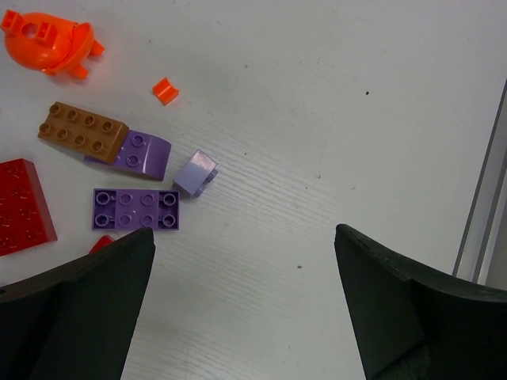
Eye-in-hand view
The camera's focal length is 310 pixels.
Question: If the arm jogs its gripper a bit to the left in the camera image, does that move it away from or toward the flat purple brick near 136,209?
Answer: toward

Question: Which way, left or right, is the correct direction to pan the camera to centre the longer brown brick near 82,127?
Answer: left

